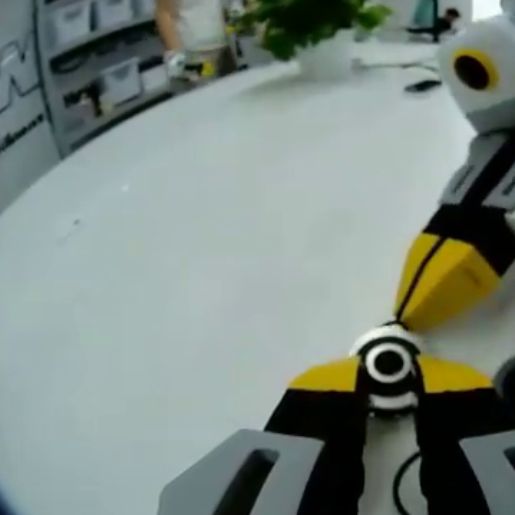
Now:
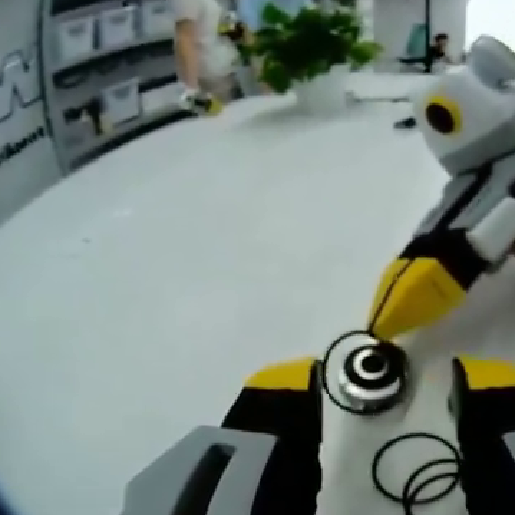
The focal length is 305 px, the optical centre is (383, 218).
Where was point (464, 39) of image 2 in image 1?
[471, 12]
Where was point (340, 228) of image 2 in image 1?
[351, 197]
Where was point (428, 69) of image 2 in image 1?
[436, 39]
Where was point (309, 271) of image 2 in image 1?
[316, 246]
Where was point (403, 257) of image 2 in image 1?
[431, 232]
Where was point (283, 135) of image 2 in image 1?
[287, 103]
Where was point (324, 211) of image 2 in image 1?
[333, 178]
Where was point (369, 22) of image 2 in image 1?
out of view
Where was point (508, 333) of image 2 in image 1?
out of view
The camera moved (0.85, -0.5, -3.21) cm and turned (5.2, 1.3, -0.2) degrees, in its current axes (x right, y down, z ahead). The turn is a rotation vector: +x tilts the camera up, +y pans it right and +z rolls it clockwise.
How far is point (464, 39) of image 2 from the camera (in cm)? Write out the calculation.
In image 1: (471, 12)
Lens distortion: too large to triangulate
Estimated depth ~ 417.8 cm
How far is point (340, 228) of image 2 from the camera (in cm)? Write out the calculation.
In image 1: (351, 197)
Lens distortion: small
Corrected for the turn = (351, 197) rotated by (-5.2, -1.3, 0.2) degrees = (344, 225)
Disparity in x = 344 - 340 = 4 px, too small to triangulate
Estimated depth ~ 30.2 cm
